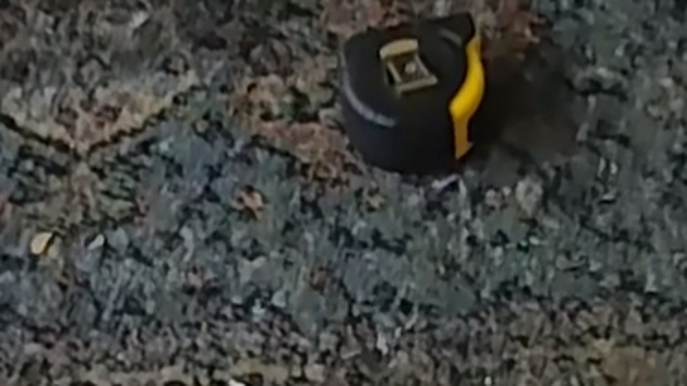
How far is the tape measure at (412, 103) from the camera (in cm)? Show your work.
Endpoints: (418, 20), (418, 175)
Physical span ≈ 7.4 cm
Span in pixels = 175 - 20 = 155 px
Focal length ≈ 1040 px
Depth = focal length · physical span / span in pixels = 1040 · 7.4 / 155 = 49.7 cm
